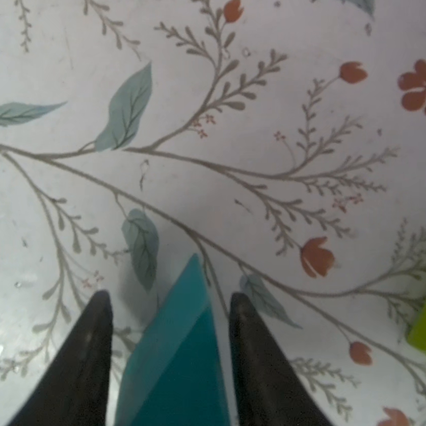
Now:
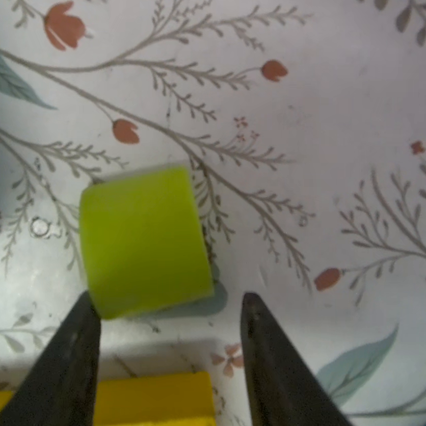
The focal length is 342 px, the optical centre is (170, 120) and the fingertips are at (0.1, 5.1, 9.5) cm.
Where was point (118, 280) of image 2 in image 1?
out of view
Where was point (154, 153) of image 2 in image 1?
[384, 375]
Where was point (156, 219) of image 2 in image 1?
out of view
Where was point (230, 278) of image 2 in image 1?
out of view
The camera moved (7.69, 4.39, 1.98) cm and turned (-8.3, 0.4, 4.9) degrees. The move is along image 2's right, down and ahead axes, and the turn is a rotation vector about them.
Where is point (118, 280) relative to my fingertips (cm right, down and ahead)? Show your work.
Match in image 1: out of view, so can't triangulate
Estimated depth ≈ 8.5 cm
Right of the camera ≈ -1.3 cm
Down from the camera ≈ 3.7 cm
Offset = (right, down, depth) − fingertips = (-1.3, 3.7, 8.5) − (0.1, 5.1, 9.5) = (-1.4, -1.4, -1.0) cm
Is that point where the fingertips would close? maybe
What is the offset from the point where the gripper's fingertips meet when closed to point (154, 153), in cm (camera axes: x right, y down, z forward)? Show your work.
Match in image 1: (384, 375)
Lens distortion: small
With the camera's turn undone = (384, 375) rotated by (8.3, -0.4, -4.9) degrees = (380, 288)
Shift in x = 380 − 154 = 226 px
Pixels from centre = 380 − 170 = 210 px
Depth = (focal length × move right − pixels from centre × move ahead) ÷ shift = (342 × 7.69 − 210 × 1.98) ÷ 226 = (2629.98 − 415.8) ÷ 226 = 2214.18 ÷ 226 = 9.8 cm
Right of the camera = (x − centre x) × depth ÷ focal length = (154 − 170) × 9.8 ÷ 342 = -0.5 cm
Down from the camera = (y − centre y) × depth ÷ focal length = (153 − 120) × 9.8 ÷ 342 = 0.9 cm
Offset = (right, down, depth) − fingertips = (-0.5, 0.9, 9.8) − (0.1, 5.1, 9.5) = (-0.6, -4.2, 0.3) cm
Is that point where the fingertips would close? no
